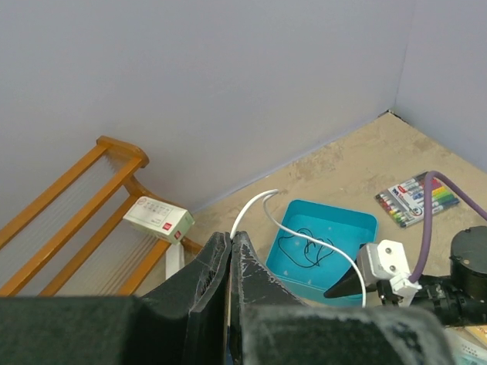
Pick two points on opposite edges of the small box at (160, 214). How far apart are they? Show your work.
Real size ~ 5.9 cm
Opposite edges: (153, 234), (165, 203)
Apparent size = sqrt((165 - 153)**2 + (234 - 203)**2) = 33 px
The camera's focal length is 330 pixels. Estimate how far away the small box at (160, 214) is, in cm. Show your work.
Distance = focal length * real size / apparent size = 330 * 5.9 / 33 = 59.0 cm
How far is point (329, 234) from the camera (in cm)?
70.8
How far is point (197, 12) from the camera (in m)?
0.525
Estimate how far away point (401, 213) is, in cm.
70.3
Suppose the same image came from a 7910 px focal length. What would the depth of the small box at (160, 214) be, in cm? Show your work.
Distance = focal length * real size / apparent size = 7910 * 5.9 / 33 = 1414.2 cm
